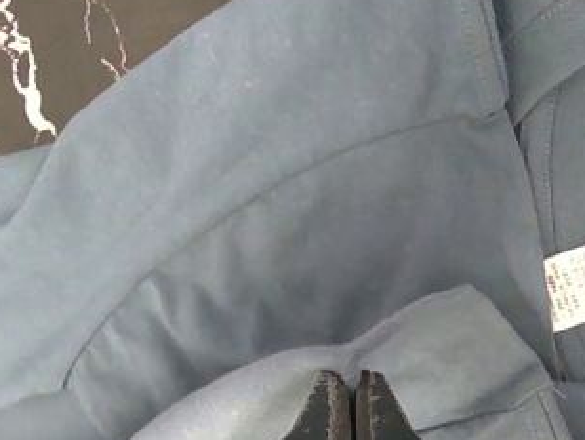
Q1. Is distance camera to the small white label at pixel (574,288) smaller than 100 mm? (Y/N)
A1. N

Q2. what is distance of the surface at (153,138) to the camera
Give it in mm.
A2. I'd say 294 mm.

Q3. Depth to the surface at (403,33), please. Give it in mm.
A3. 257 mm from the camera.

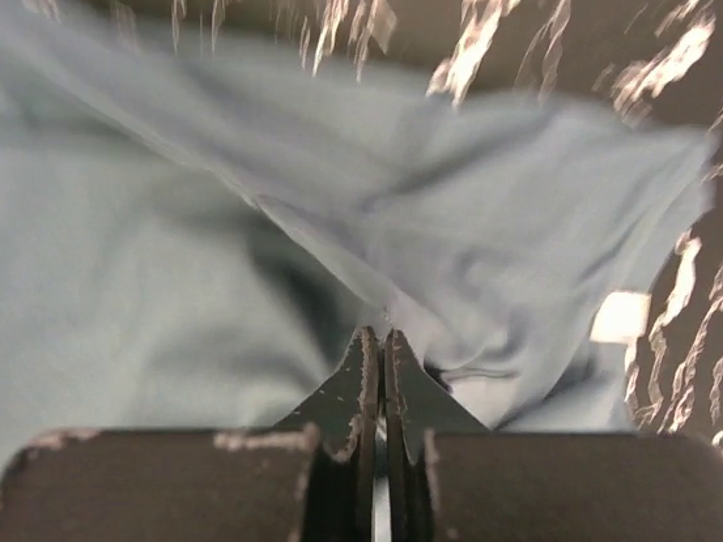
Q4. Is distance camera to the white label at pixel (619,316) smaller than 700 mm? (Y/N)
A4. Y

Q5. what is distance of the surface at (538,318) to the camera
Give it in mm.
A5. I'd say 307 mm.

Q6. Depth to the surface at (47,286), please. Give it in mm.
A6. 245 mm from the camera.

